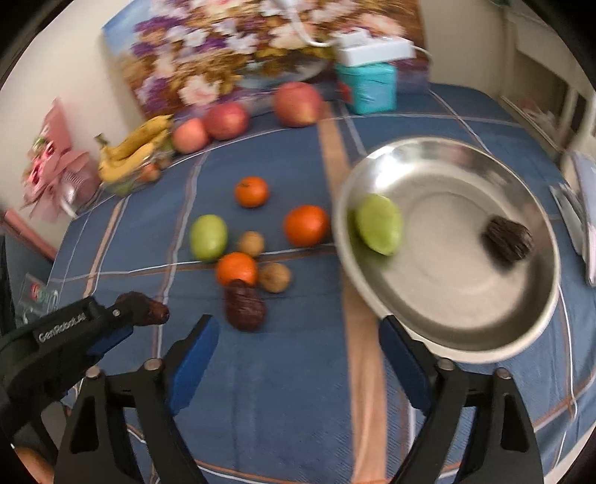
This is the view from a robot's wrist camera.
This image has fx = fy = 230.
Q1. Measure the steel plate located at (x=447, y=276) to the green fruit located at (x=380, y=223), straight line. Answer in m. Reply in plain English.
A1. Looks like 0.08 metres.

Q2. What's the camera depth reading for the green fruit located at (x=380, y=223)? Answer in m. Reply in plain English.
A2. Around 0.17 metres.

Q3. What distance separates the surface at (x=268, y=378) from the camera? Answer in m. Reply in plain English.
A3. Maybe 0.16 metres.

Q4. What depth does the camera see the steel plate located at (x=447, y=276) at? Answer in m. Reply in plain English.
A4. Its depth is about 0.17 metres.

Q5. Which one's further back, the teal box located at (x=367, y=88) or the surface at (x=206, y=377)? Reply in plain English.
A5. The teal box located at (x=367, y=88).

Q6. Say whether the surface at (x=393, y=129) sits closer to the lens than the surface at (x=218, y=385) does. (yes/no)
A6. no

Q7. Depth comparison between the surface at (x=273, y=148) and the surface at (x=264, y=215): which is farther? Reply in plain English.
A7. It's the surface at (x=273, y=148).

